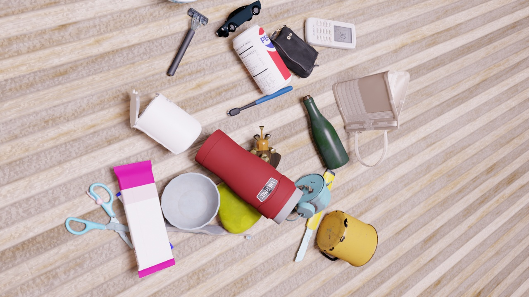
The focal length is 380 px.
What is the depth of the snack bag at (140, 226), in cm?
67.1
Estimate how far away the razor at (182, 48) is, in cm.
73.0
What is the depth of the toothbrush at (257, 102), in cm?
80.3
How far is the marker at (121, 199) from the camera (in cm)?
68.8
